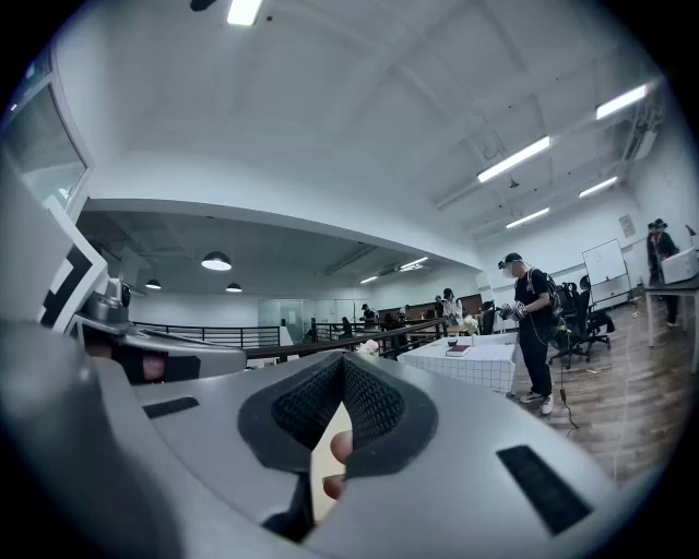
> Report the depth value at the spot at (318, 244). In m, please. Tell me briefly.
4.57 metres from the camera.
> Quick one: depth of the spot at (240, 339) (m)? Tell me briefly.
4.91 metres from the camera.
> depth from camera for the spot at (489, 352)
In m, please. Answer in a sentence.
I'd say 1.01 metres.
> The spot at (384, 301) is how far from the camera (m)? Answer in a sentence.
The spot at (384, 301) sits about 6.19 metres away.
